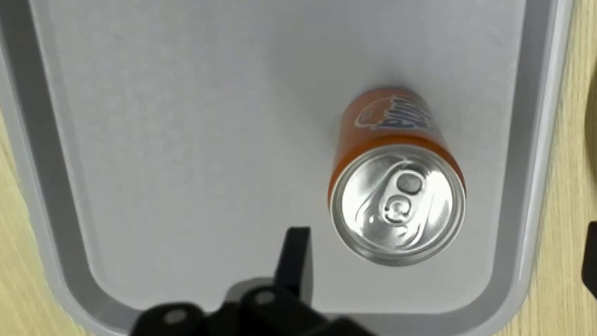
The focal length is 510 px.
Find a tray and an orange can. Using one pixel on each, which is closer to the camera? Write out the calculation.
Tray: pixel (183, 152), depth: about 30.4 cm
Orange can: pixel (399, 175), depth: about 19.7 cm
Depths: 19.7 < 30.4
Answer: orange can
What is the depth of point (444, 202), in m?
0.20
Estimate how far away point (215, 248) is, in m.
0.33
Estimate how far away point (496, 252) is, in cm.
32.4
